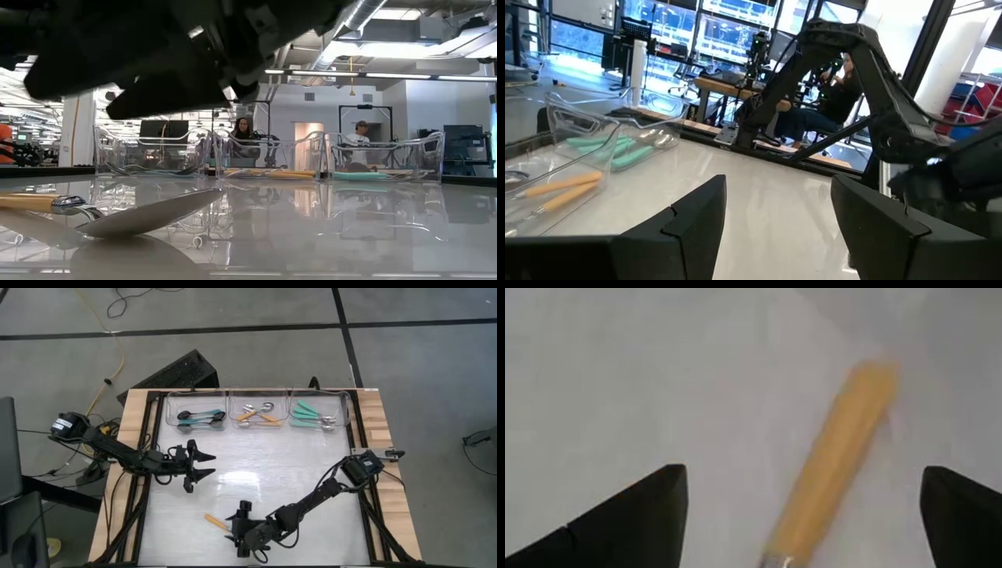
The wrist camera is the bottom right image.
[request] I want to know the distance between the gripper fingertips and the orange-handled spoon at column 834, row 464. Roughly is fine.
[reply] My estimate: 71 millimeters.
